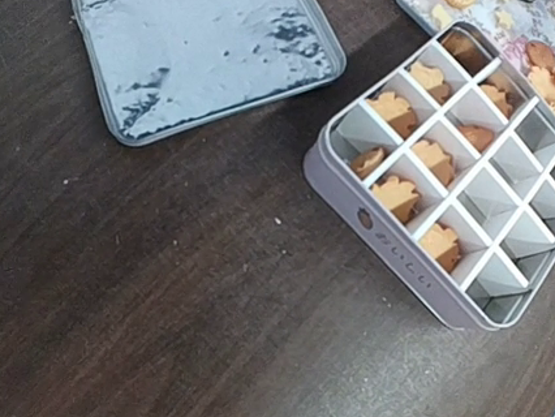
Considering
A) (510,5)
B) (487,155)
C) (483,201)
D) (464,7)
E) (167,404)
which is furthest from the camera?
(510,5)

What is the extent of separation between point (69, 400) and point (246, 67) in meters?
0.268

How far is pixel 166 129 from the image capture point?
0.982 ft

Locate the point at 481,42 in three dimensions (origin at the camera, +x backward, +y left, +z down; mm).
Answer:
(-318, -162, -141)

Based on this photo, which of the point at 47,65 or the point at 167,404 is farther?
the point at 47,65

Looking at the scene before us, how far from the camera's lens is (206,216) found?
295 millimetres

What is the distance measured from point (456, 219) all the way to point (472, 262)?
3.1 centimetres

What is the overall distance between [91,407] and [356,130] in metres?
0.261

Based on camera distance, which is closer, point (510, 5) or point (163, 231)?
point (163, 231)

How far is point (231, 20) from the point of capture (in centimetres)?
33.5

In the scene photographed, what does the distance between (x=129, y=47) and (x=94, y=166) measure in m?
0.097

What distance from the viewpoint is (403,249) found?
27.4 cm

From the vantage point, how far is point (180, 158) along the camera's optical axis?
30.2 cm

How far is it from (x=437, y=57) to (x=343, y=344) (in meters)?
0.226

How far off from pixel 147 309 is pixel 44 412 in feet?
0.338

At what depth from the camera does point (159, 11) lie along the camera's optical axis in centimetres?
32.6

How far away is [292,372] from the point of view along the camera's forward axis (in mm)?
279

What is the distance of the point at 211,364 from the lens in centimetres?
27.2

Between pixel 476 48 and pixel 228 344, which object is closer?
pixel 228 344

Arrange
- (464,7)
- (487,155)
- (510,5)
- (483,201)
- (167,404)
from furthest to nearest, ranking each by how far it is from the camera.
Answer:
(510,5) → (464,7) → (483,201) → (487,155) → (167,404)

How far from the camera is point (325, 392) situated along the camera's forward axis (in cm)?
27.9

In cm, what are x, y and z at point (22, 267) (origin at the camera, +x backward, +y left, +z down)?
(-26.6, 17.5, 3.6)

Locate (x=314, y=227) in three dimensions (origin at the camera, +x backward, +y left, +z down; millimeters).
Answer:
(-306, -26, 13)
